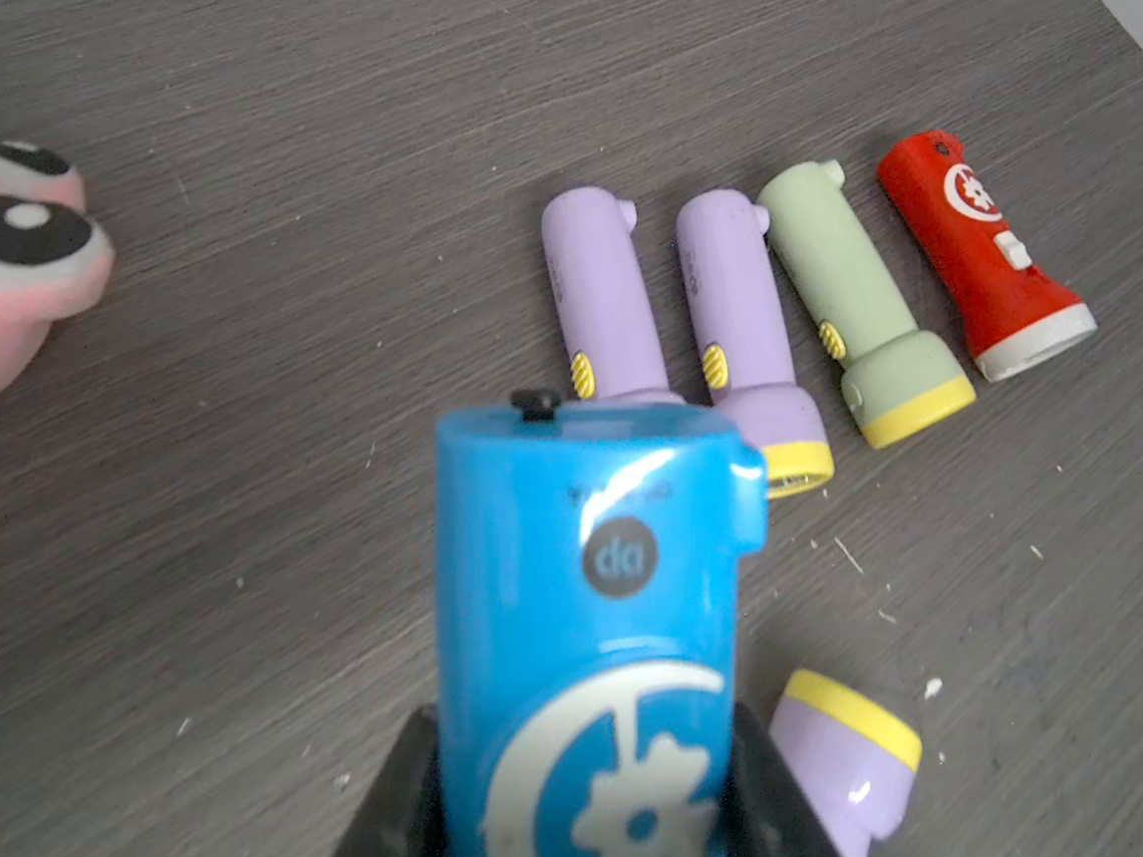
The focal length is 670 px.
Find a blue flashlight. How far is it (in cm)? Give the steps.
Pixel: (602, 508)
Opposite edges: (440, 690), (732, 690)
Span in the image = 732 - 440 = 292 px
Real span ≈ 3.2 cm
Depth = focal length * real span / span in the image = 670 * 3.2 / 292 = 7.3 cm
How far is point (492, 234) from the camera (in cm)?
29.6
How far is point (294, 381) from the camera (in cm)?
25.7
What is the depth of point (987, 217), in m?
0.31
